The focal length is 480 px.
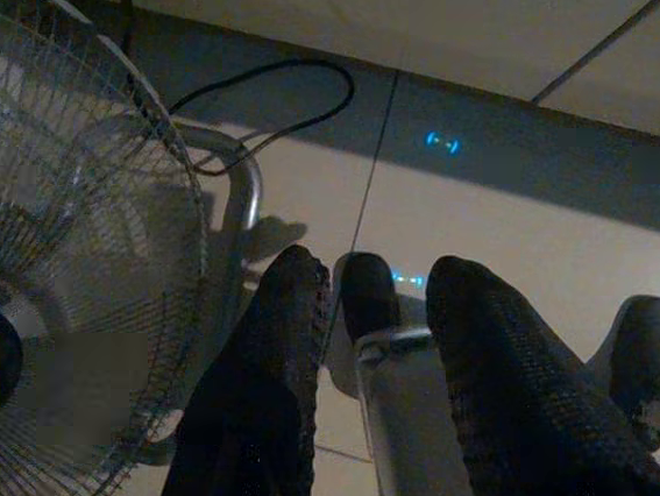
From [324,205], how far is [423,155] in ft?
0.449

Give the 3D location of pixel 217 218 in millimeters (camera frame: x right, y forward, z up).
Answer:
(-136, 571, 35)

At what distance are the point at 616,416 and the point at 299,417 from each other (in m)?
0.040

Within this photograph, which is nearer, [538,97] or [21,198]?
[21,198]

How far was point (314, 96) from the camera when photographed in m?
0.575

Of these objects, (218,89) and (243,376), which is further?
(218,89)

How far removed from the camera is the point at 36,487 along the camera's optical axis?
0.283 m

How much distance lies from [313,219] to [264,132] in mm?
123

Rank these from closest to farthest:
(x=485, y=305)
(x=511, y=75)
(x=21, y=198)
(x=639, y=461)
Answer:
(x=639, y=461), (x=485, y=305), (x=21, y=198), (x=511, y=75)

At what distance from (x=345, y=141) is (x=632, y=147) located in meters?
0.342

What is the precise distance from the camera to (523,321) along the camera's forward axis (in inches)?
2.83

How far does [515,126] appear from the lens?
56.1cm

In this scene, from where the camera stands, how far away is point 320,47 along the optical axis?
556mm

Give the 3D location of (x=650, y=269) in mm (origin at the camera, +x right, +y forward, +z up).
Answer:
(384, 553, -26)

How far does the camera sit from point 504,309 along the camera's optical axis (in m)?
0.075

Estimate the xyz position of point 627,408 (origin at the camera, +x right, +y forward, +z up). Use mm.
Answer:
(346, 538, -186)

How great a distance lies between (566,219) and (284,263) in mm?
558

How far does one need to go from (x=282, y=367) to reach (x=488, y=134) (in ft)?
1.838

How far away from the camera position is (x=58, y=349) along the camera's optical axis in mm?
318

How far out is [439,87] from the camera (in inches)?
22.50

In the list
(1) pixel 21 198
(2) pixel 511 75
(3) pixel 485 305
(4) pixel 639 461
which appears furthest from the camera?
(2) pixel 511 75

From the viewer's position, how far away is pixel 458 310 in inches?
3.26
